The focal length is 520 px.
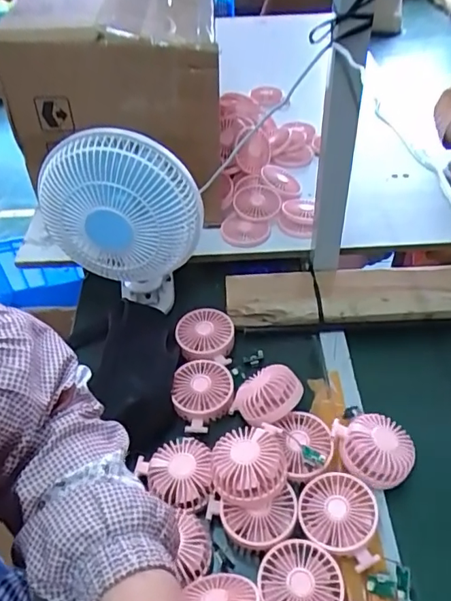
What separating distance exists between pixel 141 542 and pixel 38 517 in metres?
0.066

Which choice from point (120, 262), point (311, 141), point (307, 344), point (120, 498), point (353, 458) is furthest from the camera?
point (311, 141)

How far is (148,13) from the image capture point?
0.835 meters

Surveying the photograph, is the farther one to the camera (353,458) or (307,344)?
(307,344)

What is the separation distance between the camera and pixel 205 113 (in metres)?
0.825

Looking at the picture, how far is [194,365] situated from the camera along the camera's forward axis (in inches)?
30.03

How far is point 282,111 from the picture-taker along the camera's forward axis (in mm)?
1342

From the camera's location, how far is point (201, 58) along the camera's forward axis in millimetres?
719

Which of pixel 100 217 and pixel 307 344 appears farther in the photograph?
pixel 307 344

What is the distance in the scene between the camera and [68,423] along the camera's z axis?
358 mm

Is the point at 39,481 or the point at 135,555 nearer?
the point at 135,555

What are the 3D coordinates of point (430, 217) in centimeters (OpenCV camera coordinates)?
(40.0, -16.2, 100.9)

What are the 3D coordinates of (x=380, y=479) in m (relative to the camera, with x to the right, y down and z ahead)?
(0.188, 0.217, 0.631)

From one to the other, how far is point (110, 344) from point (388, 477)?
40.8 cm

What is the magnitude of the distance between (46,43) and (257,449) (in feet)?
2.024

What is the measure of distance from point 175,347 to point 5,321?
0.460m

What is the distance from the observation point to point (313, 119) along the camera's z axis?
1.402 metres

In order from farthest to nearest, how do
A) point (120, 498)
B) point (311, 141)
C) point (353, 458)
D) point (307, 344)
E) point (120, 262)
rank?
1. point (311, 141)
2. point (307, 344)
3. point (120, 262)
4. point (353, 458)
5. point (120, 498)

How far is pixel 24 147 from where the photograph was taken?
0.831 m

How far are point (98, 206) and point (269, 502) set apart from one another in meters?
0.411

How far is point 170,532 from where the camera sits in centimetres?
32.7

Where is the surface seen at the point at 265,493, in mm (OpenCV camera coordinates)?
(46, 219, 592)

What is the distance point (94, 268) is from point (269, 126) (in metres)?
0.634
